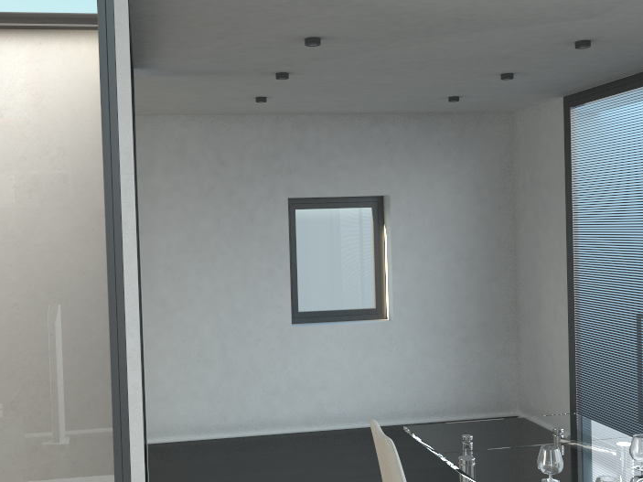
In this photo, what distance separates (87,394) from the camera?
9.58ft

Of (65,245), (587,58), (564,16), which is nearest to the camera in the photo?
(65,245)

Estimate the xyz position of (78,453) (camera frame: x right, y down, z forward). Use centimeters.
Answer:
(-89, 77, 292)

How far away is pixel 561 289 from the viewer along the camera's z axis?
653 centimetres

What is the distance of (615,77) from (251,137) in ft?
9.35

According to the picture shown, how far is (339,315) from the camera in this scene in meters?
7.18

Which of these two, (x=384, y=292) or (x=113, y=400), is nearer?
(x=113, y=400)

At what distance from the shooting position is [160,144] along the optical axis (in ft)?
21.8

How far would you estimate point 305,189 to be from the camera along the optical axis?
690 cm

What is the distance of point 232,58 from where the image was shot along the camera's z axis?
449 centimetres

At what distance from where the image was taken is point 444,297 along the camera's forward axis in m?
7.18

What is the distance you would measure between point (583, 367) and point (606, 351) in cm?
36

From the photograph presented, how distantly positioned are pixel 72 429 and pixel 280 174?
4170 mm

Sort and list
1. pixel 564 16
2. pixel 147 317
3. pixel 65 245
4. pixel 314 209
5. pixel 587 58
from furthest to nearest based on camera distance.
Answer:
1. pixel 314 209
2. pixel 147 317
3. pixel 587 58
4. pixel 564 16
5. pixel 65 245

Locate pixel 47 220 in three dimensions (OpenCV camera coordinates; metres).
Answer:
(-0.99, -0.07, 2.88)

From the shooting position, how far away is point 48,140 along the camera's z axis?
2.88m

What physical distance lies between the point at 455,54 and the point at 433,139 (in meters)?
2.52

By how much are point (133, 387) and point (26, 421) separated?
39 cm

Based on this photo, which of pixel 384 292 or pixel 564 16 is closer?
pixel 564 16

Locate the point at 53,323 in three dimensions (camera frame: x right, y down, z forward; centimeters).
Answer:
(-97, 30, 289)

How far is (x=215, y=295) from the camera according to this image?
6.75 m

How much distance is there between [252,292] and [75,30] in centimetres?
411
